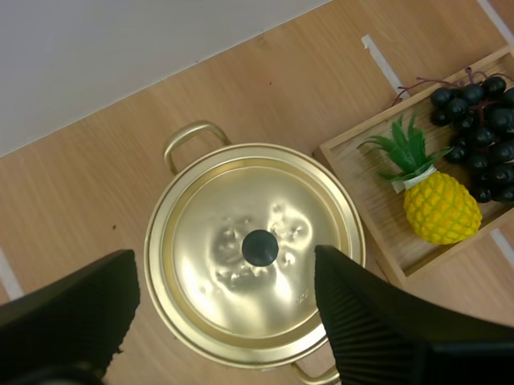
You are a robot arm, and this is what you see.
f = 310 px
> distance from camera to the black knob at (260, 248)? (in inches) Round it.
Depth: 9 in.
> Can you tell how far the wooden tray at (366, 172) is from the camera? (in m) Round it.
Roughly 0.33 m.
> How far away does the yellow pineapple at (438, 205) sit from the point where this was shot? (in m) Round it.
Around 0.27 m.
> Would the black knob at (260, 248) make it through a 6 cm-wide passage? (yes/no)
yes
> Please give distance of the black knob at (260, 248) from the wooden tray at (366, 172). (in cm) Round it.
Close to 17 cm.
